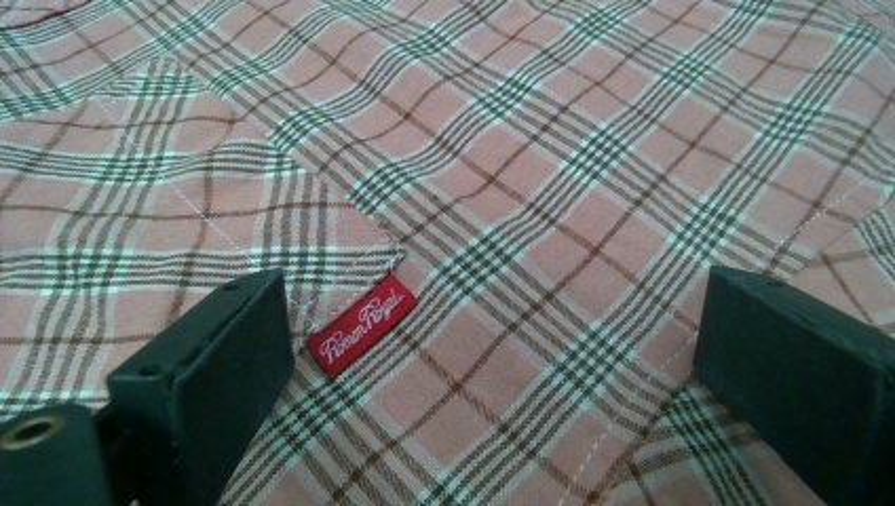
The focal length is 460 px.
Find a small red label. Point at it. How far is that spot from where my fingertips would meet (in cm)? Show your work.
Where the fingertips would meet: pixel (483, 279), depth ≈ 11.2 cm
Small red label: pixel (362, 323), depth ≈ 9.8 cm
Ahead = object depth - fingertip depth = 9.8 - 11.2 = -1.4 cm
Right of the fingertips ≈ -2.7 cm
Down from the fingertips ≈ 0.9 cm
Total distance = √(ahead² + right² + down²) = √((-1.4)² + (-2.7)² + 0.9²) = 3.2 cm
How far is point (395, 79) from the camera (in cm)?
13.4
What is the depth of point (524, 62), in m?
0.14
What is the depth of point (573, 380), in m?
0.09
